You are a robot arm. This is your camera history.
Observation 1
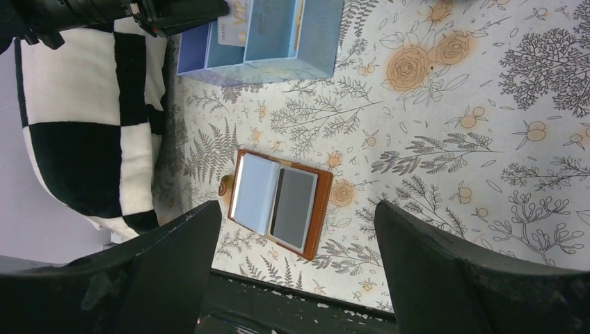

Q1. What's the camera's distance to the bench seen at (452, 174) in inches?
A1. 10 in

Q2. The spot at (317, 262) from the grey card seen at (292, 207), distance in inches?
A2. 3 in

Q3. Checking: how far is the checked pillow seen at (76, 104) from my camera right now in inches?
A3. 18 in

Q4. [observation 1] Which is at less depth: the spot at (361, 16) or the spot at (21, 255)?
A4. the spot at (361, 16)

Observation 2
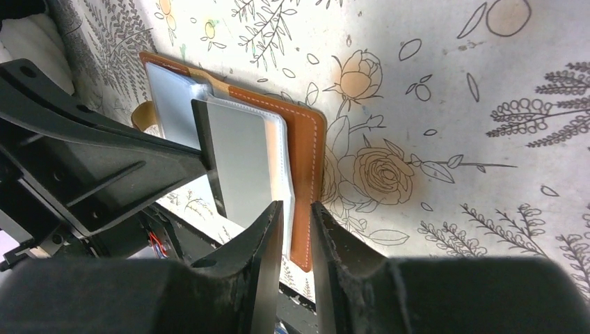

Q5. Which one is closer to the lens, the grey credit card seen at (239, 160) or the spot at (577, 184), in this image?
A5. the spot at (577, 184)

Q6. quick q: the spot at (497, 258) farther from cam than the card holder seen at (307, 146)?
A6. no

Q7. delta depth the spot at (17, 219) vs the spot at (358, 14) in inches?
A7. 2 in

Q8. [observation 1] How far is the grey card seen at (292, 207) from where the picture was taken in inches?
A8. 14 in

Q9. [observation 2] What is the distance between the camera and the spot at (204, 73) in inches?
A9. 7 in

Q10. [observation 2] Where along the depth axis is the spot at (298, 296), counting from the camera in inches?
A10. 9 in

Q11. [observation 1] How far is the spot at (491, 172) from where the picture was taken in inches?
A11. 9 in

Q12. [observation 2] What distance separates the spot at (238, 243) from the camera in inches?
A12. 4 in

